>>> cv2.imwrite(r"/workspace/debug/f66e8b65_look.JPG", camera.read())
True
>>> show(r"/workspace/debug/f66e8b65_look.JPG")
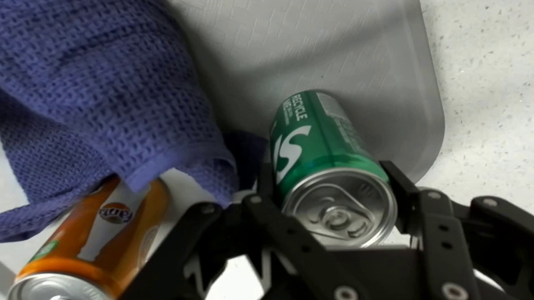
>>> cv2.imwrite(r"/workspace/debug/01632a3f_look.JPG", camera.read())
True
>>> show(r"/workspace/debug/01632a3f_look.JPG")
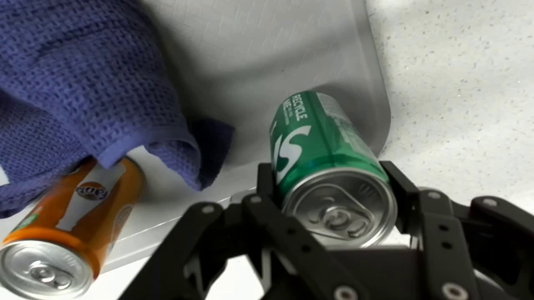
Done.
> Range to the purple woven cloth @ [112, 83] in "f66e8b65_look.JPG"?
5.2 in.
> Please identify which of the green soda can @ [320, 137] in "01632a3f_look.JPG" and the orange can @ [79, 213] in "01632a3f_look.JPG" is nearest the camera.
The green soda can.
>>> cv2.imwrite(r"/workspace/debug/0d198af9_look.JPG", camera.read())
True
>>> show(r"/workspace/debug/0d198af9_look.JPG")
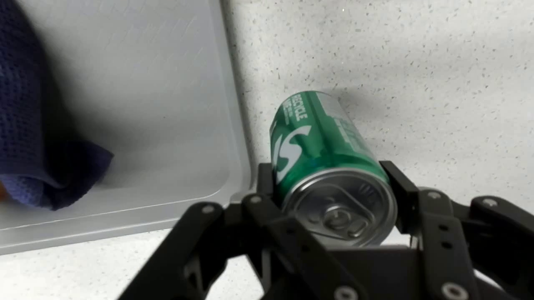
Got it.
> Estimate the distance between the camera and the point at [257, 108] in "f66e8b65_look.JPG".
8.8 in.
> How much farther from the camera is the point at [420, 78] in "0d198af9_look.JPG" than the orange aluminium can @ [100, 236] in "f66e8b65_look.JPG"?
3.9 in.
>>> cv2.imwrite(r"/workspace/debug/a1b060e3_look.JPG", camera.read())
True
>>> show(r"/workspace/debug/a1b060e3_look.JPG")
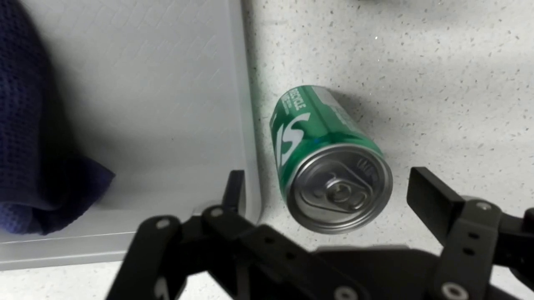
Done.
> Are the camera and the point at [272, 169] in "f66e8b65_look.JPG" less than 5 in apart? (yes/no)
No.
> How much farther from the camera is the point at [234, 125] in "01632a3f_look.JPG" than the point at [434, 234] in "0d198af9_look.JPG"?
6.6 in.
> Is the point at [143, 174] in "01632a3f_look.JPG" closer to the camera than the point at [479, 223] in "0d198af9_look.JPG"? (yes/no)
No.
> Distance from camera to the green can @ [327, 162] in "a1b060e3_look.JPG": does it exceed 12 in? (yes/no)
No.
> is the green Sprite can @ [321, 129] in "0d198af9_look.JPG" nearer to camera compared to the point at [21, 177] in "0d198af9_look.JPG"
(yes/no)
Yes.
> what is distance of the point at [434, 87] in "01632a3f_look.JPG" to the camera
10.1 in.
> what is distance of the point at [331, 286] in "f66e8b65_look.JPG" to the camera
2.8 in.
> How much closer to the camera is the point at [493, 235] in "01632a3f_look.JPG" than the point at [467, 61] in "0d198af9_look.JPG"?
6.2 in.
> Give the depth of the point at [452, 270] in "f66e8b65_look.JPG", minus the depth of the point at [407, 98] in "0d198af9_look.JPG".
-8.1 in.
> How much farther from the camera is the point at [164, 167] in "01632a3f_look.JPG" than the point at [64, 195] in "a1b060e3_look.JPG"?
1.5 in.
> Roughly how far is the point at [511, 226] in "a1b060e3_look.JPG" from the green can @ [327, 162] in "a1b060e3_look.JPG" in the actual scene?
2.8 in.
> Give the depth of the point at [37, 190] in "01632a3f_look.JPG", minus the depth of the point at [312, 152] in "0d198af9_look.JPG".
3.7 in.
